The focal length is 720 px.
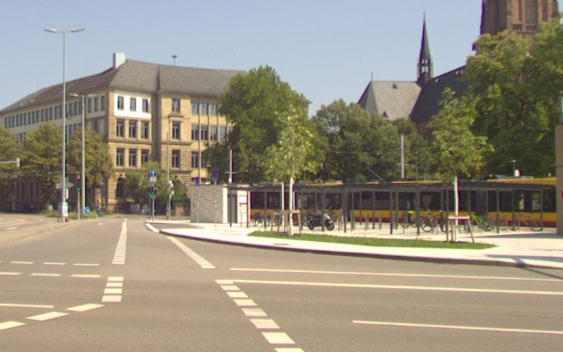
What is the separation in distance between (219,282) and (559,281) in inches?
241

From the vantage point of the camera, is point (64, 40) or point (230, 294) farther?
point (64, 40)

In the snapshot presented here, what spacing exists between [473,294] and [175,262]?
6835 millimetres

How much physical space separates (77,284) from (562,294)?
24.0ft

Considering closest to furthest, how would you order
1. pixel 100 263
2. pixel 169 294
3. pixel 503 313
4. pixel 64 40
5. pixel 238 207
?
pixel 503 313, pixel 169 294, pixel 100 263, pixel 64 40, pixel 238 207

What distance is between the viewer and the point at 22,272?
12.7 metres

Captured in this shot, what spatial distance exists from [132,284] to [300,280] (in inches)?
119

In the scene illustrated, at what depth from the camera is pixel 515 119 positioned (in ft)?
269

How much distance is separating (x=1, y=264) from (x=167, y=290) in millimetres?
5227

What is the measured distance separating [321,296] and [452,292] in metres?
2.07

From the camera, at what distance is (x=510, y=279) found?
13.9 meters

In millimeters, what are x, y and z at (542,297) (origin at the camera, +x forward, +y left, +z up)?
(11442, -3626, -1695)

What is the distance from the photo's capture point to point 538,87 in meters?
79.0

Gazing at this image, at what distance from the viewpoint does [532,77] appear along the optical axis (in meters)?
85.2

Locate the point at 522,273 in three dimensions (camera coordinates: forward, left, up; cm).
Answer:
(1561, -461, -188)

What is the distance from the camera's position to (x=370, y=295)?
1106cm

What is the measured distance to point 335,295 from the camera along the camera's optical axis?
1106cm

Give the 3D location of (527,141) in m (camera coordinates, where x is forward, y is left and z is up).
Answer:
(78.16, -23.49, 3.27)

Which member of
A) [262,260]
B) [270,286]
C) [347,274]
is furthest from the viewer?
[262,260]

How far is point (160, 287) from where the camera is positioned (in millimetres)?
11217

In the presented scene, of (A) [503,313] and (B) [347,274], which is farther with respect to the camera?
(B) [347,274]

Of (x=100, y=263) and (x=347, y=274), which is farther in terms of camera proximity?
(x=100, y=263)

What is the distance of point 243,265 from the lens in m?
15.7
